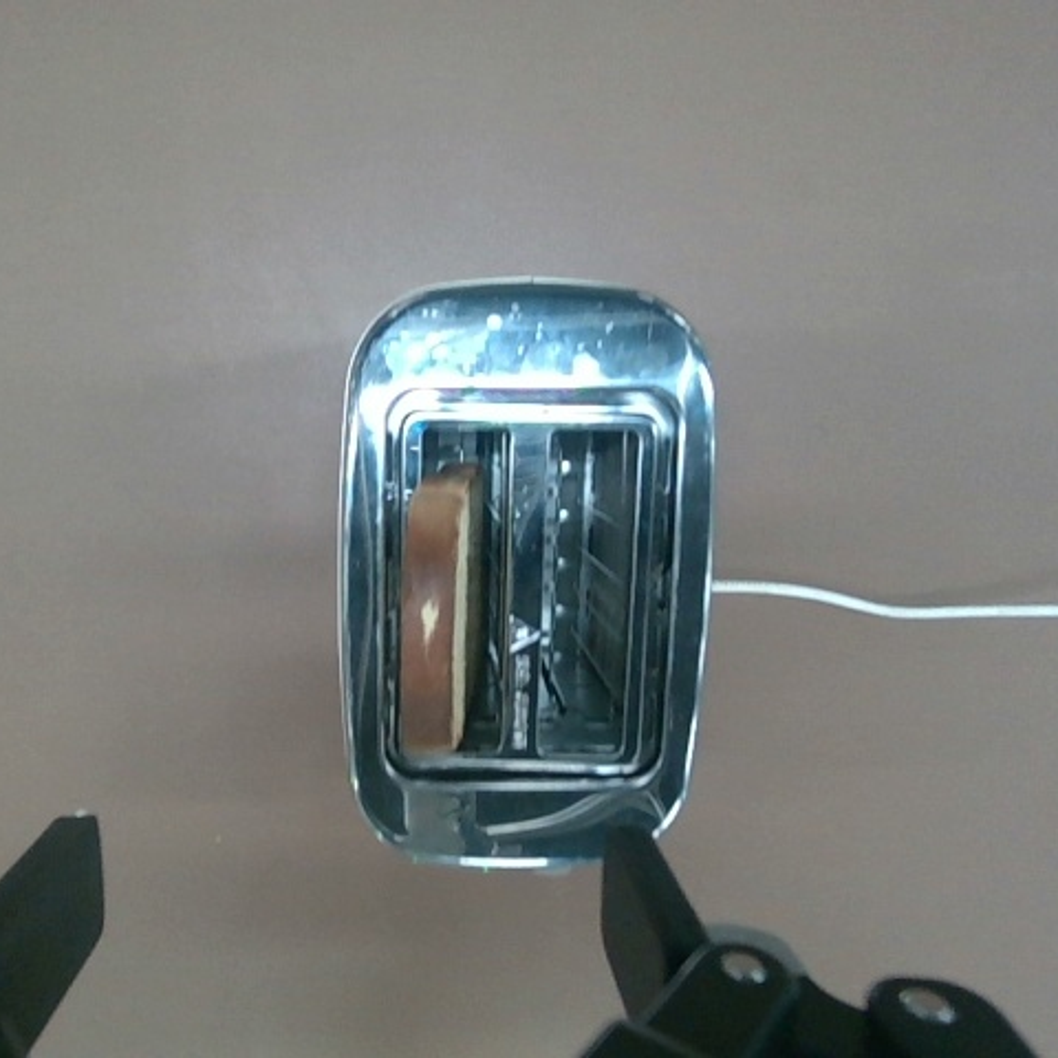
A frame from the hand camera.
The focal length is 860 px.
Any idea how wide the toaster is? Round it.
Approximately 0.15 metres.
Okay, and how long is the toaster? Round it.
Approximately 0.25 metres.
